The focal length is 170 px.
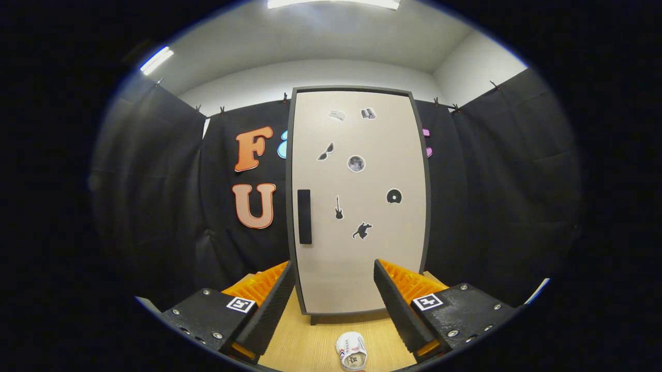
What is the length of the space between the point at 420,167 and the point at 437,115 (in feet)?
2.902

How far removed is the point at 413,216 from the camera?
1.259 feet

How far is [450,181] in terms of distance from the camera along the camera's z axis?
0.878m

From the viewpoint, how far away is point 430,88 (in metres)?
1.064

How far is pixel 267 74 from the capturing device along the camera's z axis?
958 millimetres

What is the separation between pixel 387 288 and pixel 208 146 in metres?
1.217

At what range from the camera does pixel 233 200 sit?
2.829 feet

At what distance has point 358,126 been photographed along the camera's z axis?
0.384 metres

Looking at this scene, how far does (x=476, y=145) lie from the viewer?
74.8 centimetres

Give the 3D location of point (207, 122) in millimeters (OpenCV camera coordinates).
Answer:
(-928, -588, 862)

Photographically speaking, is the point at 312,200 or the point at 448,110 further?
the point at 448,110

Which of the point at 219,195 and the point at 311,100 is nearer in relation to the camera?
the point at 311,100

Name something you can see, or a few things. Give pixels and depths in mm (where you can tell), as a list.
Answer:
- black handle [304, 216]: 354 mm
- worktop [310, 345]
- cabinet [357, 201]: 382 mm
- white shoe [351, 351]

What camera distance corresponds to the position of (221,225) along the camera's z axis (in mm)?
846

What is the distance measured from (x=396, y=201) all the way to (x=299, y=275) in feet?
1.056

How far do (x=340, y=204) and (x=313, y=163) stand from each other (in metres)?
0.124

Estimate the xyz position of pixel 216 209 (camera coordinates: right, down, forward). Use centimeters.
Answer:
(-72.0, 11.6, 84.4)
